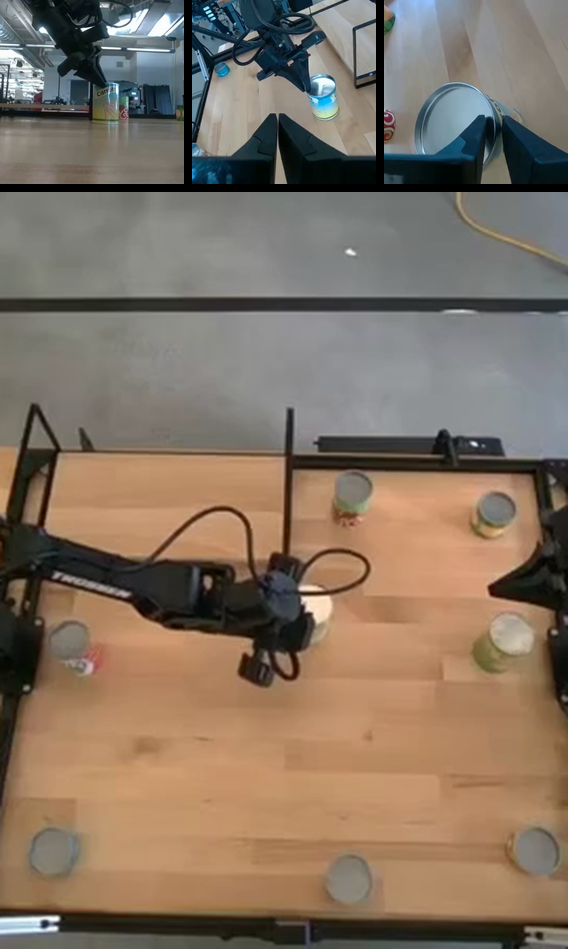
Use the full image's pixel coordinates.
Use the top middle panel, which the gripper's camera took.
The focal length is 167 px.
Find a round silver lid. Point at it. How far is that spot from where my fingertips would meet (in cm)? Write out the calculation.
Where the fingertips would meet: pixel (279, 118), depth ≈ 10.9 cm
Round silver lid: pixel (324, 93), depth ≈ 35.8 cm
Ahead = object depth − fingertip depth = 35.8 − 10.9 = 24.9 cm
Right of the fingertips ≈ 12.0 cm
Down from the fingertips ≈ -1.1 cm
Total distance = √(ahead² + right² + down²) = √(24.9² + 12.0² + (-1.1)²) = 27.7 cm
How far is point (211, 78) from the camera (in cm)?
78.2
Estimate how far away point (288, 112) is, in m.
0.475
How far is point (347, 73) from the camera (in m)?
0.482
